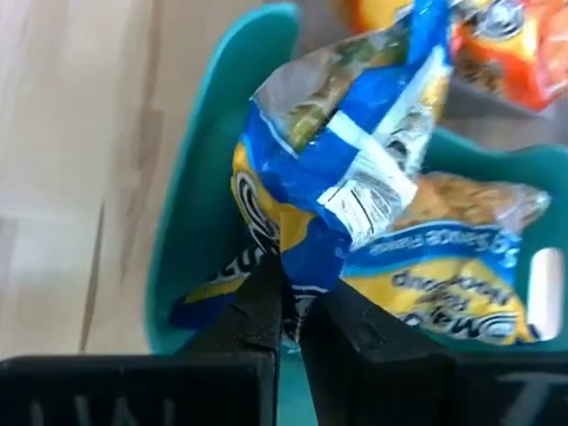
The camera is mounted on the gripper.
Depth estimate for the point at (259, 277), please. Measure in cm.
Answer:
approximately 9.0 centimetres
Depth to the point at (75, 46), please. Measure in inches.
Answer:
approximately 7.1 inches
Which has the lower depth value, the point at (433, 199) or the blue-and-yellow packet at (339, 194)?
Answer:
the blue-and-yellow packet at (339, 194)
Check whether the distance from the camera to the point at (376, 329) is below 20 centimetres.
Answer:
yes
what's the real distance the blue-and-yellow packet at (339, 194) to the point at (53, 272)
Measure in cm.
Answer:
approximately 14.3 centimetres
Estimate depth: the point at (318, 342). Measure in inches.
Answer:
approximately 3.2 inches
